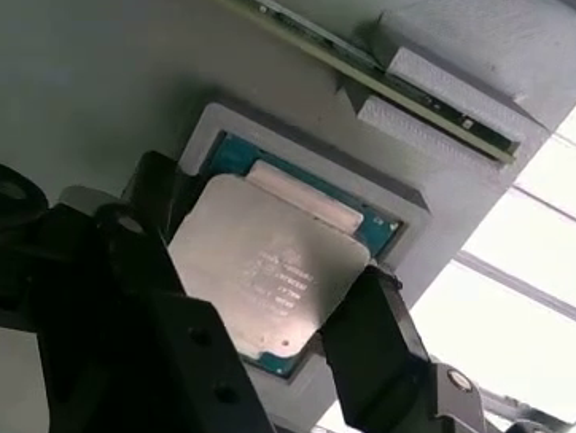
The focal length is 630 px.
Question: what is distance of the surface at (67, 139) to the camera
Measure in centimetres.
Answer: about 14.9 cm

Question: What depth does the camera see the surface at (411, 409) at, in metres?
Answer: about 0.116 m

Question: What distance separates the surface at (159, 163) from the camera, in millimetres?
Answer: about 140 mm

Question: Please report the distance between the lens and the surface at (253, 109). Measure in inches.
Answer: about 5.8 in

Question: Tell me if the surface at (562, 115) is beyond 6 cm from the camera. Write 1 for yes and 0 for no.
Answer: 1

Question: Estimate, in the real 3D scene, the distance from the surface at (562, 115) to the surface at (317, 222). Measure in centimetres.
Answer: about 6.1 cm

